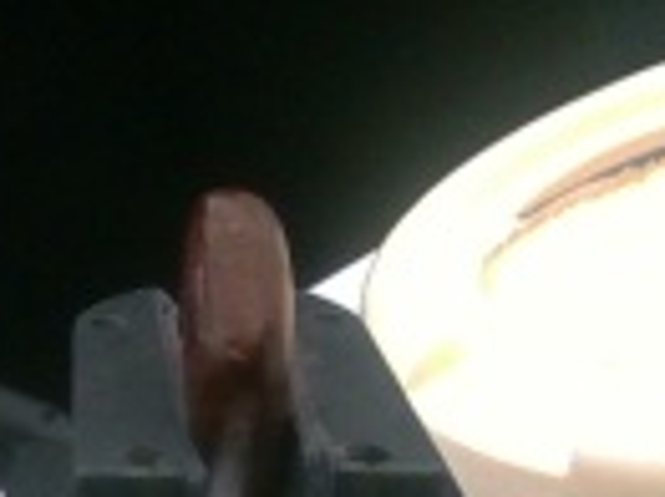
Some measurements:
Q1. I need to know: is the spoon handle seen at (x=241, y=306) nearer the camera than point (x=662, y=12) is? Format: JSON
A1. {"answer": true}

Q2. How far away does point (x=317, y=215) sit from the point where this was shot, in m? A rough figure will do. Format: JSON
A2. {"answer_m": 1.41}

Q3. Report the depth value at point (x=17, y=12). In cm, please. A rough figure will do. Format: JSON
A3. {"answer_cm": 116}

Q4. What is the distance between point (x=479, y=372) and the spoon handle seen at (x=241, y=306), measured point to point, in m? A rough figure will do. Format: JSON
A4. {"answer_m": 0.12}

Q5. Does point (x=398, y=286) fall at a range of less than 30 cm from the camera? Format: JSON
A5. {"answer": true}

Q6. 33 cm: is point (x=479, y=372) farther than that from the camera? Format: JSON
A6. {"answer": false}

